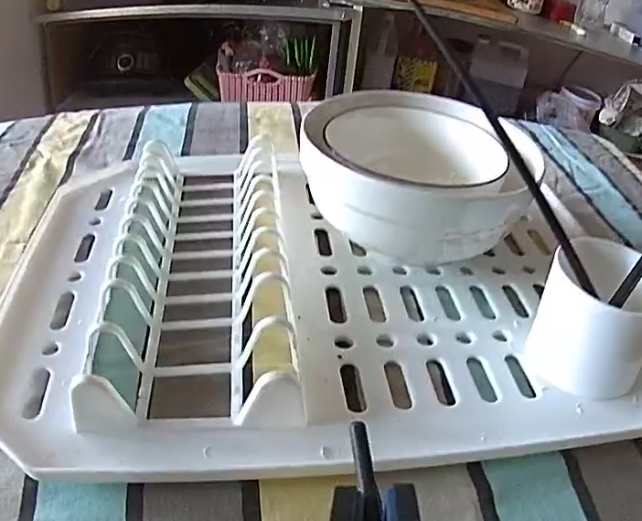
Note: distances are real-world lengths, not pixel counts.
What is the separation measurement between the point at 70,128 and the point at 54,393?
1.172ft

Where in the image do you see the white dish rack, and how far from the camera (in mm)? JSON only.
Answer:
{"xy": [197, 460], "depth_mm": 221}

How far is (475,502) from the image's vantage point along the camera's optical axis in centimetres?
22.5

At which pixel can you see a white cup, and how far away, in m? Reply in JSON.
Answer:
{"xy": [599, 323], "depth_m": 0.242}

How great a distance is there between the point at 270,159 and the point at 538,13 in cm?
123.2

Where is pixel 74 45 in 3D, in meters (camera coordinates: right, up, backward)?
(-0.633, 0.573, -1.281)

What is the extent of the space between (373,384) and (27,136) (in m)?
0.44

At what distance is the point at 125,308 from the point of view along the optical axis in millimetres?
298

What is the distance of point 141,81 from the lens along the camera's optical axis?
1334 mm

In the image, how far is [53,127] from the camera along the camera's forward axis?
1.712ft

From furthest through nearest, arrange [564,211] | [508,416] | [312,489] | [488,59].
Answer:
[488,59], [564,211], [508,416], [312,489]

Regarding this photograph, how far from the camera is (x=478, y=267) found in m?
0.36

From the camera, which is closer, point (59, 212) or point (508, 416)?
point (508, 416)

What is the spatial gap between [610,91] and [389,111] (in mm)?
1464

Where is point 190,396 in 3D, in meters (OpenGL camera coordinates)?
(-0.063, -0.063, -0.258)

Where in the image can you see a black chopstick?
[363, 455]

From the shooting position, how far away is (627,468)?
0.24m

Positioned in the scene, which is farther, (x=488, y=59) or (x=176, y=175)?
(x=488, y=59)

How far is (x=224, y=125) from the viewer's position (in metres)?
0.52

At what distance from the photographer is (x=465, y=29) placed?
1.43 metres
